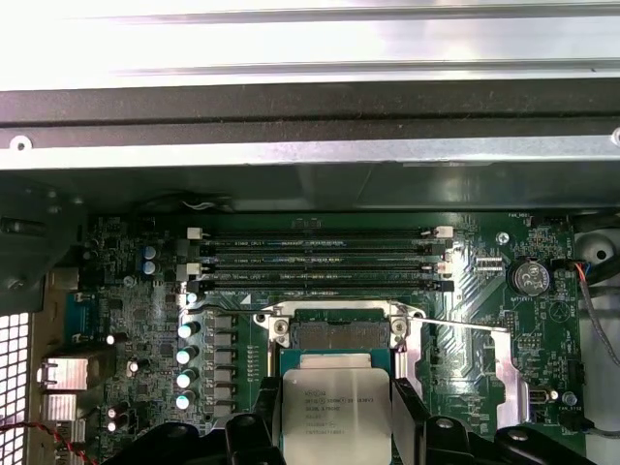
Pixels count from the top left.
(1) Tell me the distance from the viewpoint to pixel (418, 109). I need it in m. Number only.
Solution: 0.085
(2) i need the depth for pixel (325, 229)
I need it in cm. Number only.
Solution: 23.3
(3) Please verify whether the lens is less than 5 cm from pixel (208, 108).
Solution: no
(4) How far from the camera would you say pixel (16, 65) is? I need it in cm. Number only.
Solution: 27.2
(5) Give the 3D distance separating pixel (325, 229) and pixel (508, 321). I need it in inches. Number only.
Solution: 4.8
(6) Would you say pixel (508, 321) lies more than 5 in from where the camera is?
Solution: yes
